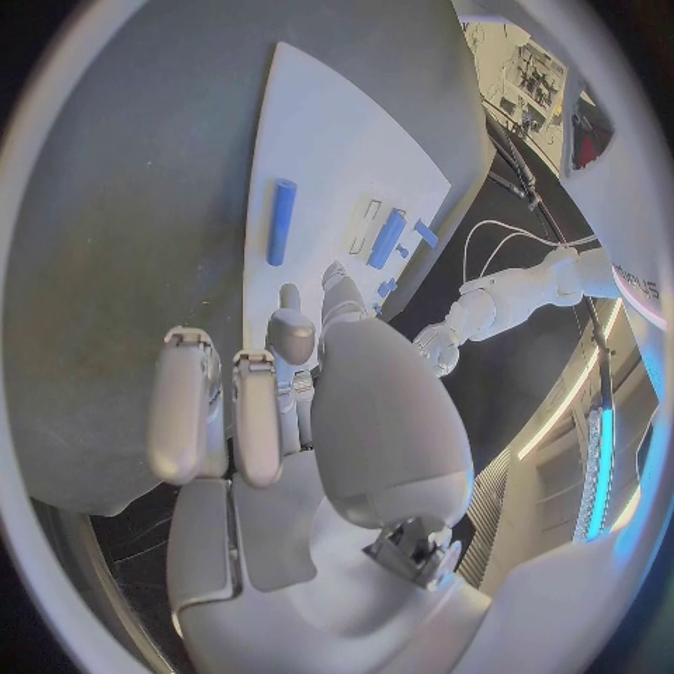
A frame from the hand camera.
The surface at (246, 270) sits 139 millimetres from the camera.
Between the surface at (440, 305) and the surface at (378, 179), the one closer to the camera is the surface at (378, 179).
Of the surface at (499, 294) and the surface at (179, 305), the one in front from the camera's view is the surface at (179, 305).
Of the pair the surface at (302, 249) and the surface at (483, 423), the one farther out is the surface at (483, 423).
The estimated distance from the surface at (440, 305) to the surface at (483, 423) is 625 millimetres.
